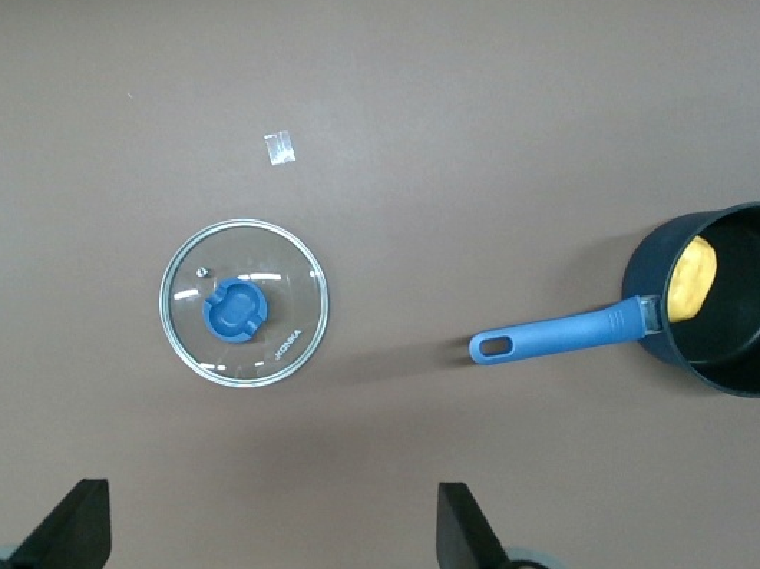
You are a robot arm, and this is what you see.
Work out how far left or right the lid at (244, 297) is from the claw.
5.4 cm to the left
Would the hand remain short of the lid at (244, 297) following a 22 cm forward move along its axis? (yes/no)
Yes
